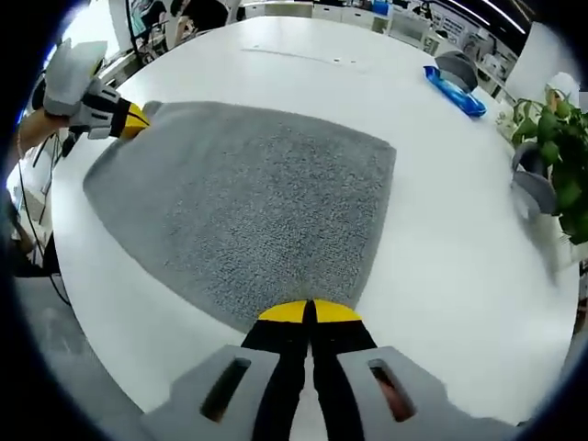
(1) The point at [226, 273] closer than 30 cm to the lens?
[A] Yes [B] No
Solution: [A]
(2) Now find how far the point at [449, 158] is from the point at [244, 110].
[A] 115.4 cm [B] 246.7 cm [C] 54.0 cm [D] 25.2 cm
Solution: [D]
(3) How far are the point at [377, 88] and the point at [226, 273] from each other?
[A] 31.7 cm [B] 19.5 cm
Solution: [A]
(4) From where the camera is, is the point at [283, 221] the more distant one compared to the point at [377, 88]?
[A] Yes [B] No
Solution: [B]
